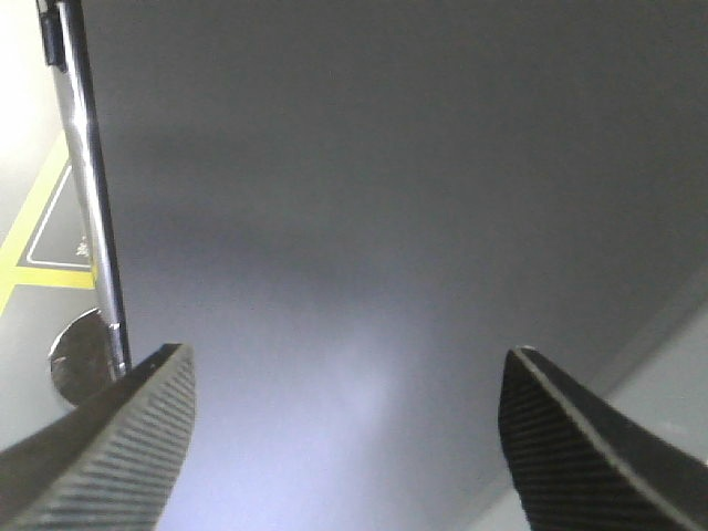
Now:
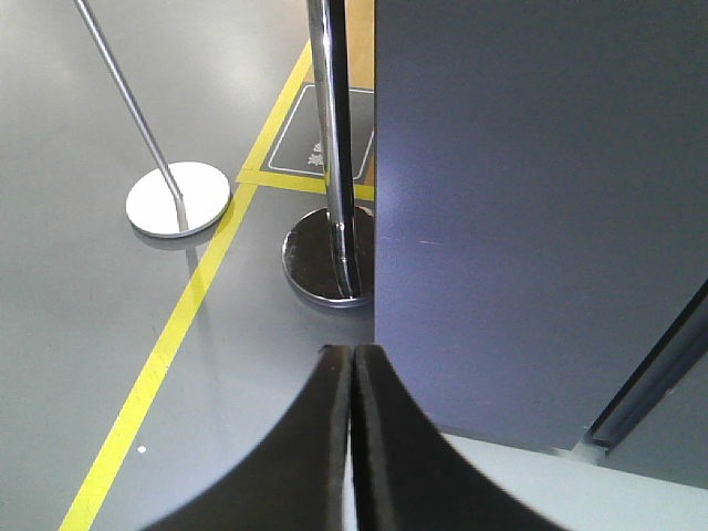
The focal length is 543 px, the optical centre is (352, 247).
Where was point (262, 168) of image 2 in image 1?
[20, 263]
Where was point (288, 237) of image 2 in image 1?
[55, 346]
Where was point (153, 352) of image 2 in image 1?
out of view
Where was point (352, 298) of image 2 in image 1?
hidden
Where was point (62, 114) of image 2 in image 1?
out of view
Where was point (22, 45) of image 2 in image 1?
out of view
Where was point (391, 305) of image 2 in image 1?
hidden
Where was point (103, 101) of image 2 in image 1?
out of view
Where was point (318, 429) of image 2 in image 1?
on the gripper
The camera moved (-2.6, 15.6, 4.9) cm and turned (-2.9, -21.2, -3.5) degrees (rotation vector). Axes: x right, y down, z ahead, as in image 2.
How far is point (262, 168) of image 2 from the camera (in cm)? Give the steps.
Match in image 1: (20, 263)
Lens distortion: small
Corrected for the turn = (20, 263) rotated by (2.9, 21.2, 3.5) degrees = (254, 223)
Disparity in y = 223 − 168 = 55 px
Pixels from centre = 223 − 247 = -24 px
Depth = (focal length × move down − pixels from centre × move ahead) / disparity = (543 × 15.6 − (-24) × 4.9) / 55 = (8470.8 − (-117.6)) / 55 = 8588.4 / 55 = 156.2 cm
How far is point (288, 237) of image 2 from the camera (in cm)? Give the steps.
Match in image 1: (55, 346)
Lens distortion: small
Corrected for the turn = (55, 346) rotated by (2.9, 21.2, 3.5) degrees = (278, 297)
Disparity in y = 297 − 237 = 60 px
Pixels from centre = 297 − 247 = 50 px
Depth = (focal length × move down − pixels from centre × move ahead) / disparity = (543 × 15.6 − 50 × 4.9) / 60 = (8470.8 − 245) / 60 = 8225.8 / 60 = 137.1 cm
